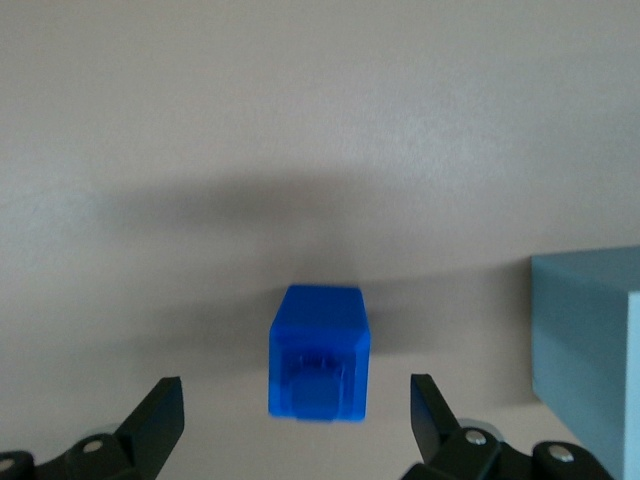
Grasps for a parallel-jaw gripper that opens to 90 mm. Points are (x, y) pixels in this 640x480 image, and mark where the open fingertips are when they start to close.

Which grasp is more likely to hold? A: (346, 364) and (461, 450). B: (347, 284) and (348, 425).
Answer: B

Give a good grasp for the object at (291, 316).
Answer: [[252, 350], [388, 358]]

